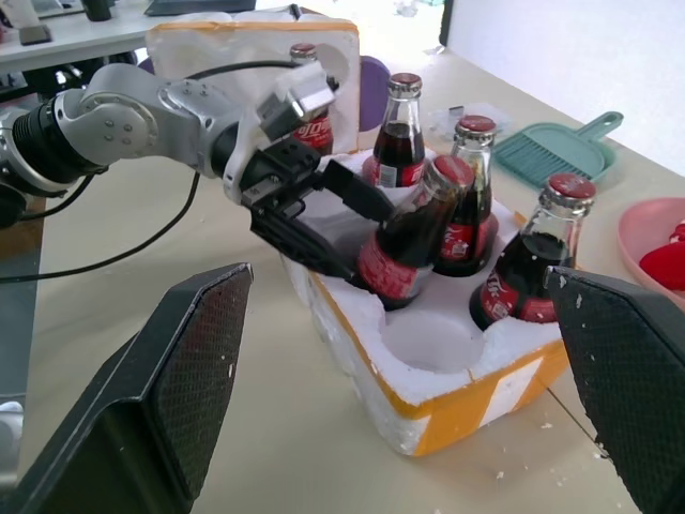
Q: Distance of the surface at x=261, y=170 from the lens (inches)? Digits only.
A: 11.3
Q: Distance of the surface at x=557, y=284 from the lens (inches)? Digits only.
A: 3.8
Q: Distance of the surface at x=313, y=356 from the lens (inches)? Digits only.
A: 14.7
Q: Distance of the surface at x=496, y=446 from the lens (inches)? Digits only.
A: 12.5
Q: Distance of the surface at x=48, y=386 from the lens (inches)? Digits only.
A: 14.4
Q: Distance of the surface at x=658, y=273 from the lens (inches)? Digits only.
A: 16.7
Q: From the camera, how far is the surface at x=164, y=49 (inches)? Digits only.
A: 18.8
